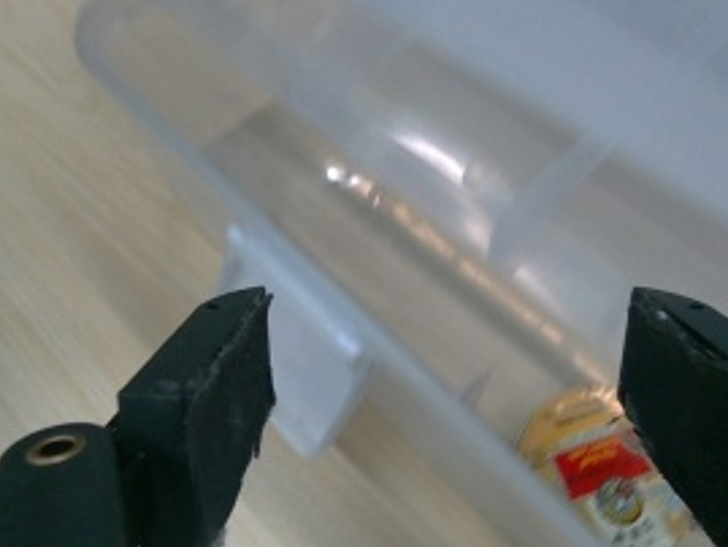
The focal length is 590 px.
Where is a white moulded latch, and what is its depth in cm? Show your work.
Pixel: (320, 361)
Opposite edges: (263, 244), (337, 433)
Apparent size = sqrt((337 - 263)^2 + (433 - 244)^2) = 203 px
True size ≈ 6.7 cm
Depth = focal length * true size / apparent size = 590 * 6.7 / 203 = 19.5 cm
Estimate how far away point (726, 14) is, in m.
0.392
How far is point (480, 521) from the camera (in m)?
0.244
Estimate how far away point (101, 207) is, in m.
0.315
